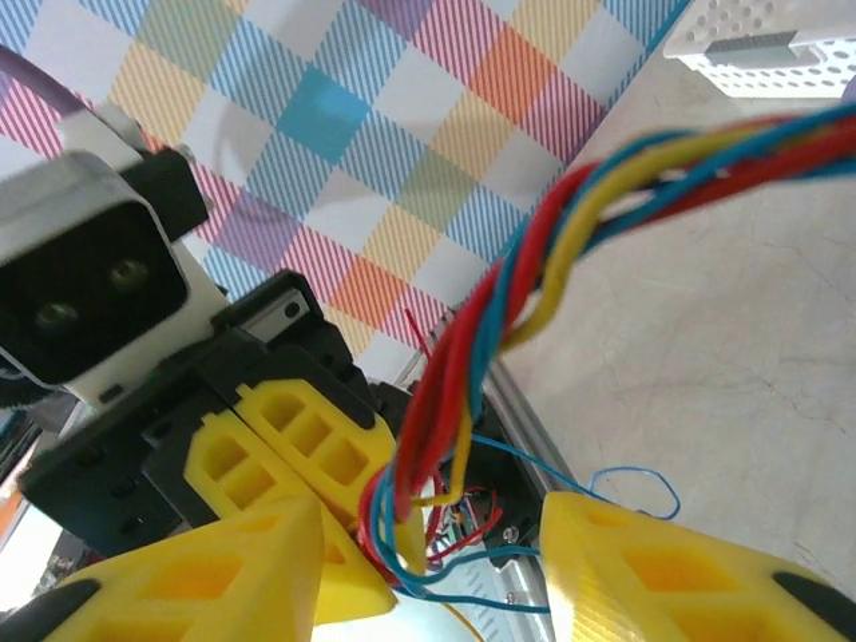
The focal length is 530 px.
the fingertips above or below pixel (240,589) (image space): above
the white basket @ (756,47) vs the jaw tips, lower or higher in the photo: higher
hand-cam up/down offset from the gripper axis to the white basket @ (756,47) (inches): up by 3.3
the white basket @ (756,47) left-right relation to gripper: right
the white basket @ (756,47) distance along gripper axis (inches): 13.4
